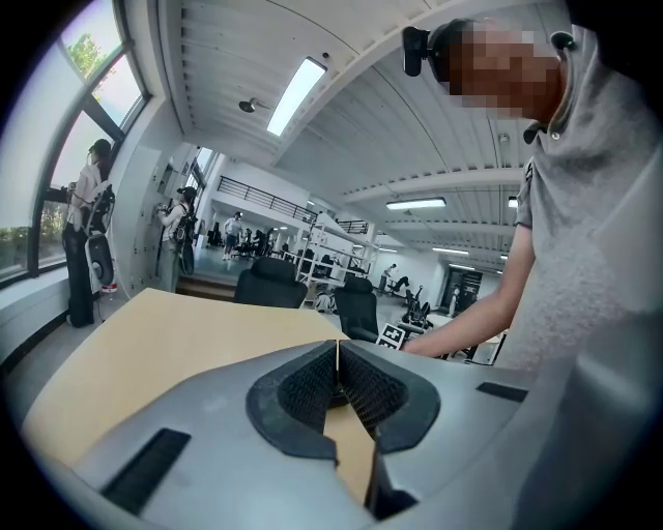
whether the point at (421, 286) is farther from the viewer than the point at (262, 137)

yes

What distance separates the point at (421, 286) from the point at (217, 332)?

approx. 4.85 metres

How far would I have to move to get from the point at (285, 327) to the point at (466, 266) in a straight line?

approx. 5.40 metres

From the point at (262, 137), how far is the point at (353, 189)?

approx. 2.18 metres

For the point at (285, 327) and the point at (252, 131), which is farther from the camera?

the point at (252, 131)

Hey, which is nearer the camera, the point at (217, 332) or the point at (353, 189)?

the point at (217, 332)

what depth is the point at (466, 266) at

approx. 3.99 metres

